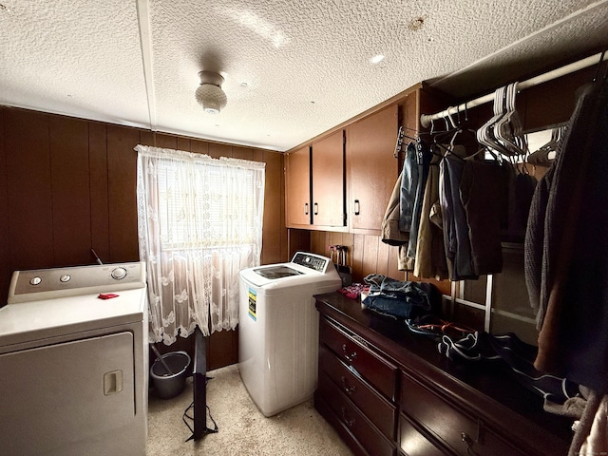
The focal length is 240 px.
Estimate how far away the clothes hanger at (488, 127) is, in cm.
97.2
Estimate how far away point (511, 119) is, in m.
0.947
